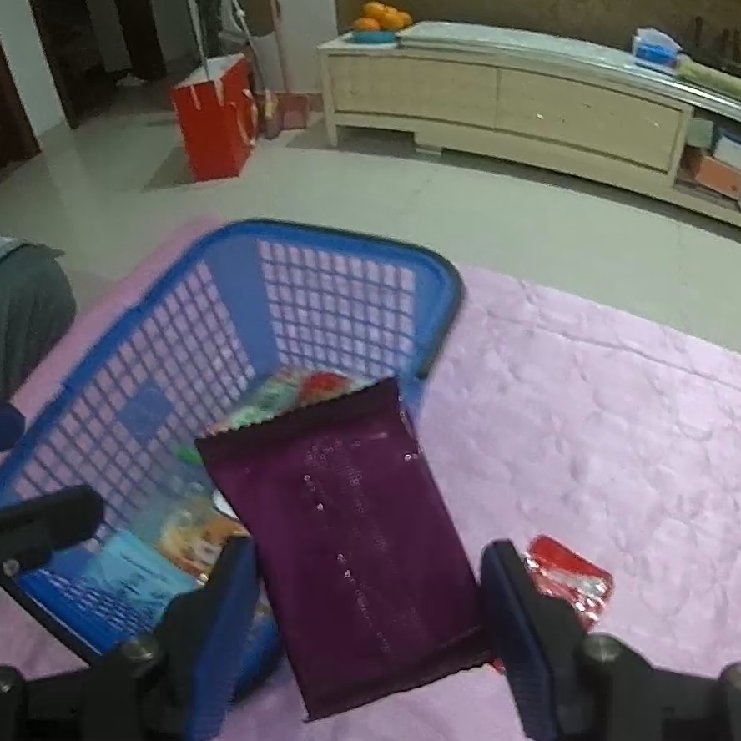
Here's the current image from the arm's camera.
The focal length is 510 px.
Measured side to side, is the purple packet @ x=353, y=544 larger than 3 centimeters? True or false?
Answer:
True.
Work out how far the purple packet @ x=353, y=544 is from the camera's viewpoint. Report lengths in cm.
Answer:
Around 11.3 centimeters.
